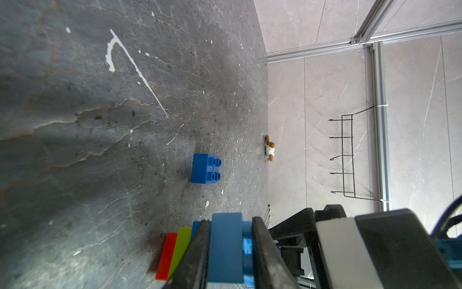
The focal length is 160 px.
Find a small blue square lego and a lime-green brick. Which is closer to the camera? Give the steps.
Small blue square lego: pixel (206, 163), depth ≈ 18.4 cm
Lime-green brick: pixel (183, 238), depth ≈ 13.6 cm
Depths: 13.6 < 18.4
Closer to the camera: lime-green brick
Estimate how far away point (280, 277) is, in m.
0.053
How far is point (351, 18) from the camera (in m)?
0.612
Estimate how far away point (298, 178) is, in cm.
79.0
